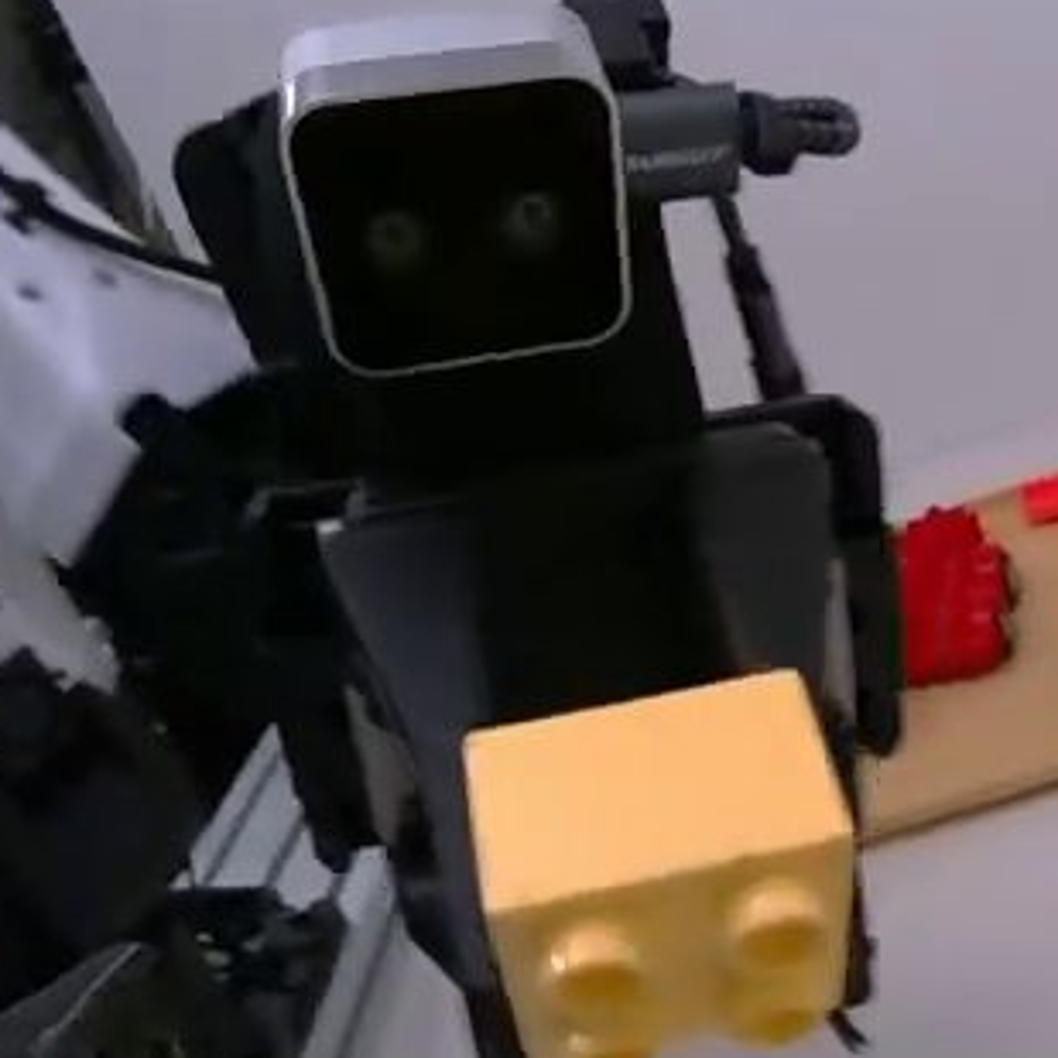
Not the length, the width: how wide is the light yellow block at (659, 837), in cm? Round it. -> 3
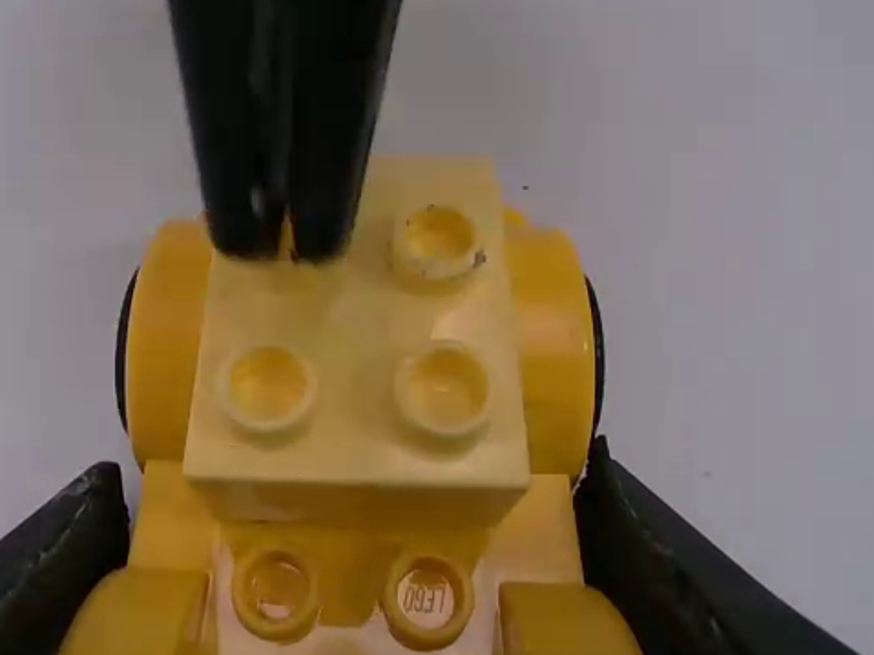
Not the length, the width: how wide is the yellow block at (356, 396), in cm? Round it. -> 3
